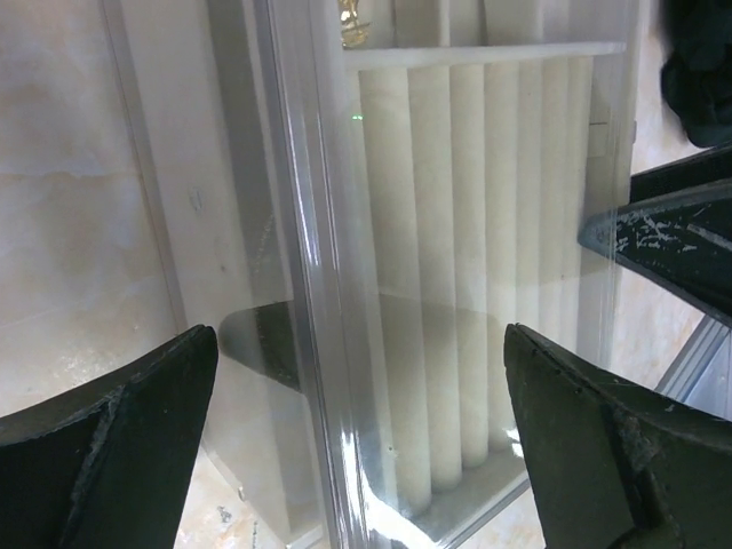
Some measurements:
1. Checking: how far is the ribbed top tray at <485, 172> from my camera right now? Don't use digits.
one hundred fifty-eight millimetres
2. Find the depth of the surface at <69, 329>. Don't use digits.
one hundred sixty-seven millimetres
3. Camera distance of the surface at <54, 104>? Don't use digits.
one hundred fifty-one millimetres
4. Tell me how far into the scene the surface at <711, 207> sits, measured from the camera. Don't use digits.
one hundred sixty-five millimetres
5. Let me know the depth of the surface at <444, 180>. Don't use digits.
one hundred forty-nine millimetres
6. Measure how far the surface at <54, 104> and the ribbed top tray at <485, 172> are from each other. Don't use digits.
one hundred thirty-seven millimetres
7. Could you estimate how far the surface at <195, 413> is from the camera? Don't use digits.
one hundred twenty-eight millimetres
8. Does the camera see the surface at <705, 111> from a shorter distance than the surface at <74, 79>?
no
